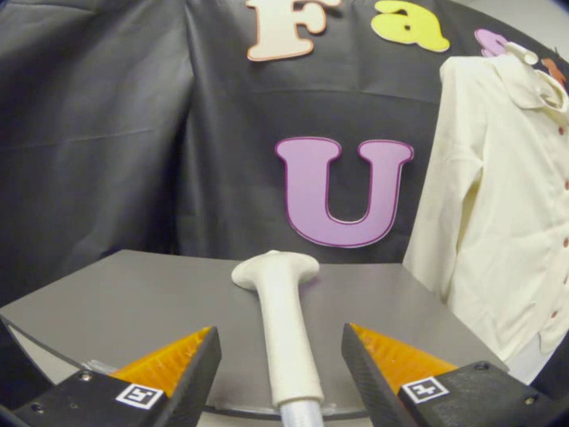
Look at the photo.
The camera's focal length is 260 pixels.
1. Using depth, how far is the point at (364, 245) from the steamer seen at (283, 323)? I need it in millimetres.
roughly 465 millimeters
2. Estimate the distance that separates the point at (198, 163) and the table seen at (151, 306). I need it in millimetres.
Just about 411 millimeters.
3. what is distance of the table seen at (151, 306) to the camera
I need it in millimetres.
Close to 253 millimeters.
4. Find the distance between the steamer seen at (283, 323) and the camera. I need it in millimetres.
Around 185 millimeters.
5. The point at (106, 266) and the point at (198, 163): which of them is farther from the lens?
My answer is the point at (198, 163).
